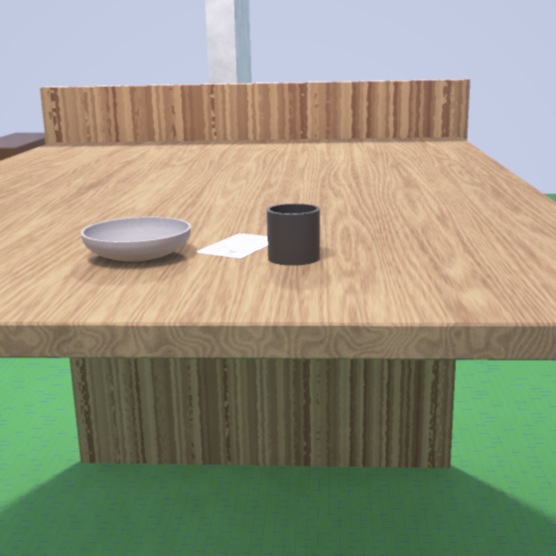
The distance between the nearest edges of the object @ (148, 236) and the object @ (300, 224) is 7.7 cm.
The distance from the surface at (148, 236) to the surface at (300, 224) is 18.2 cm.
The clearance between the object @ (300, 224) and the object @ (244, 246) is 2.2 cm.
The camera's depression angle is 17°.
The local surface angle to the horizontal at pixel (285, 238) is 90°.
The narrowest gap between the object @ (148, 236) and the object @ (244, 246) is 1.6 cm.
